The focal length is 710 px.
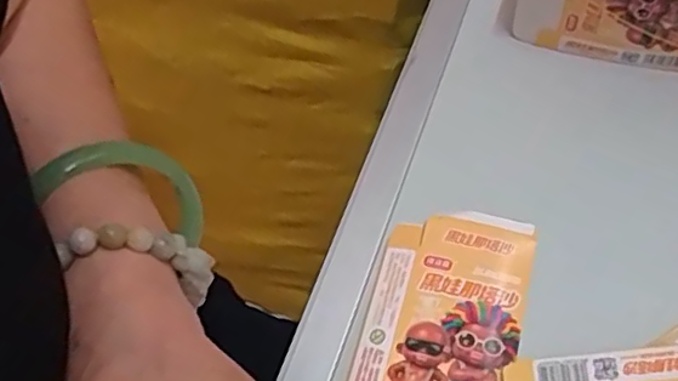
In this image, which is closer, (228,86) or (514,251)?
(514,251)

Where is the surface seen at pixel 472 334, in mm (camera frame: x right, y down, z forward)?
(72, 77, 370)

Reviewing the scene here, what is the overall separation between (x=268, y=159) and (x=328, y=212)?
0.10 meters

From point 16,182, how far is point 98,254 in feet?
0.21

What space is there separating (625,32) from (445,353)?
0.782 ft

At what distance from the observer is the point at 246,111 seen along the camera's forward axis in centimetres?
83.2

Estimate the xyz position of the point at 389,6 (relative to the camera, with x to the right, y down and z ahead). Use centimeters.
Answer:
(5.0, -17.1, 67.0)

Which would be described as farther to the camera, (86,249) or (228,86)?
(228,86)

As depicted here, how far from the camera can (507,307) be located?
0.38 metres

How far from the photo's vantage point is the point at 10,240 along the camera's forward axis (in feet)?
1.01

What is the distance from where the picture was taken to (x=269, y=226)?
3.079ft

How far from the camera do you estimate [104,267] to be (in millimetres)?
263

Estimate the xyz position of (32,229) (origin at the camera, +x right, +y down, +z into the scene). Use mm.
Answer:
(-122, 16, 309)

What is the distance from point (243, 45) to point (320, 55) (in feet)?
0.29

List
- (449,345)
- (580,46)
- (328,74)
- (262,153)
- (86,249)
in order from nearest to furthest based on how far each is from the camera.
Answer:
(86,249)
(449,345)
(580,46)
(328,74)
(262,153)

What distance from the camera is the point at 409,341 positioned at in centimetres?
37.1

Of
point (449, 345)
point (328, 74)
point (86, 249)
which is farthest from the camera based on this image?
point (328, 74)

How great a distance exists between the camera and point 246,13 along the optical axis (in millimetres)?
739

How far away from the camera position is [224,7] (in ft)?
2.44

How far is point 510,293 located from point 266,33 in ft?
1.50

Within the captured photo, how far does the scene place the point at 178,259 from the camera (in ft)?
0.94

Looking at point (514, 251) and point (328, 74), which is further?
point (328, 74)

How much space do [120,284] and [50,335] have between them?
73 mm
